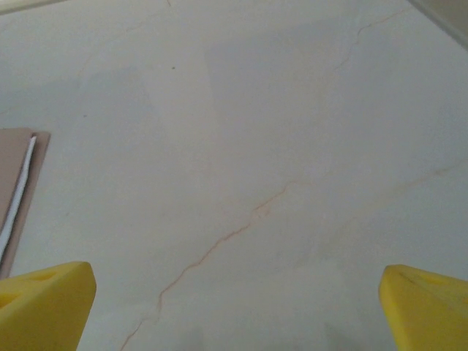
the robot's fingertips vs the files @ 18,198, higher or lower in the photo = lower
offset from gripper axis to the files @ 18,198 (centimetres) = 16 to the left, then 4 down
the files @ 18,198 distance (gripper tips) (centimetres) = 19
